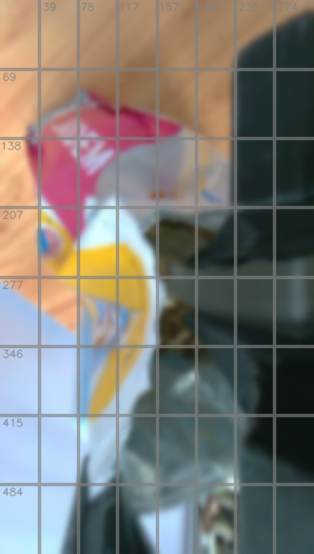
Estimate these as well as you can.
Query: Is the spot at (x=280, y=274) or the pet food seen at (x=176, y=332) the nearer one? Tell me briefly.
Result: The spot at (x=280, y=274), I think.
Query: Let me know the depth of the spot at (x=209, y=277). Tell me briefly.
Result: I'd say 11.9 centimeters.
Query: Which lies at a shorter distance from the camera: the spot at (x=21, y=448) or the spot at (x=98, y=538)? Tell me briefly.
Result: The spot at (x=98, y=538), I think.
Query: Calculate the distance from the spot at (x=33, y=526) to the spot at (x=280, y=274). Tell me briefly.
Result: Around 56.5 centimeters, point to point.
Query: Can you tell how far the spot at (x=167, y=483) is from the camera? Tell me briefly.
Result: It's 16.5 centimeters away.
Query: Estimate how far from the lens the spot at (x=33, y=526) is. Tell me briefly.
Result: Roughly 43.1 centimeters.
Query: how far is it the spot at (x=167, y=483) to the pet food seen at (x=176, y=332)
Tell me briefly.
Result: Estimated: 13.3 centimeters.
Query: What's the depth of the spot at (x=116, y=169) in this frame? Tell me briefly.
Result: 17.6 centimeters.
